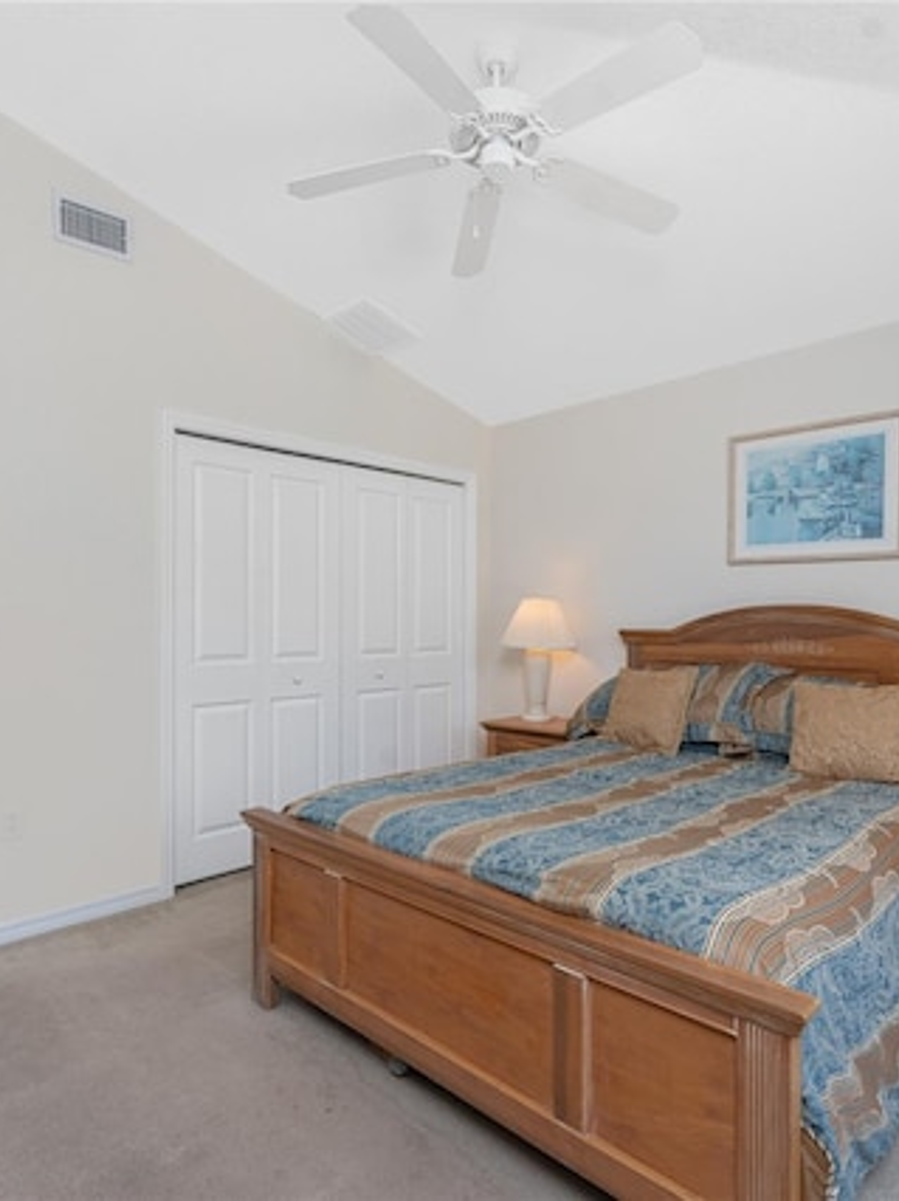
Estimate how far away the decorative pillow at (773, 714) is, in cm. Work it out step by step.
Edge pixels: (786, 670), (765, 754)
Real span ≈ 34.3 cm
Span in the image = √((786 − 765)² + (754 − 670)²) = 87 px
Focal length ≈ 810 px
Distance = focal length × real span / span in the image = 810 × 34.3 / 87 = 319.3 cm
